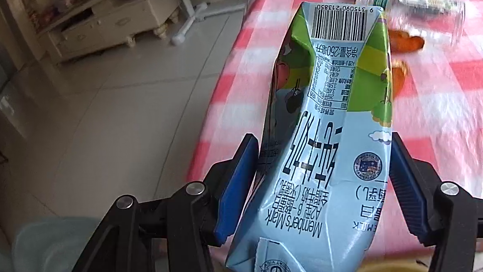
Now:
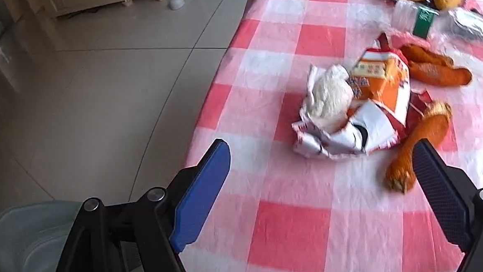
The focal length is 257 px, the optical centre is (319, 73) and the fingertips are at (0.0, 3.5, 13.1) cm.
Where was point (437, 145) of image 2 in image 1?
[398, 92]
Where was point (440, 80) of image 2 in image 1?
[398, 48]
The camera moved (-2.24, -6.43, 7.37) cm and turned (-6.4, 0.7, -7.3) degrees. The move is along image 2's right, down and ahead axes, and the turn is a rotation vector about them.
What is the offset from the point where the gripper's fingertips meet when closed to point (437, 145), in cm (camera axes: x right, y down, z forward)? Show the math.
In image 1: (398, 92)
Lens distortion: too large to triangulate
Depth ≈ 20.4 cm
Right of the camera ≈ 10.5 cm
Down from the camera ≈ 6.4 cm
Offset = (right, down, depth) − fingertips = (10.5, 6.4, 20.4) − (0.0, 3.5, 13.1) = (10.5, 2.9, 7.3) cm
Is that point where the fingertips would close? no
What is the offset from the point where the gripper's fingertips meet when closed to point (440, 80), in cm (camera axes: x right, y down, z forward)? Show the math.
In image 1: (398, 48)
Lens distortion: noticeable, but triangulation still works here
Without the rotation = (398, 48) rotated by (6.4, -0.7, 7.3) degrees = (400, 29)
Shift in y = 29 − 80 = -51 px
Pixels from centre = 29 − 73 = -44 px
Depth = (focal length × move down − pixels from centre × move ahead) ÷ shift = (257 × (-6.43) − (-44) × 7.37) ÷ (-51) = (-1652.51 − (-324.28)) ÷ (-51) = -1328.23 ÷ (-51) = 26.0 cm
Right of the camera ≈ 13.3 cm
Down from the camera ≈ 0.8 cm
Offset = (right, down, depth) − fingertips = (13.3, 0.8, 26.0) − (0.0, 3.5, 13.1) = (13.3, -2.7, 12.9) cm
Is that point where the fingertips would close? no
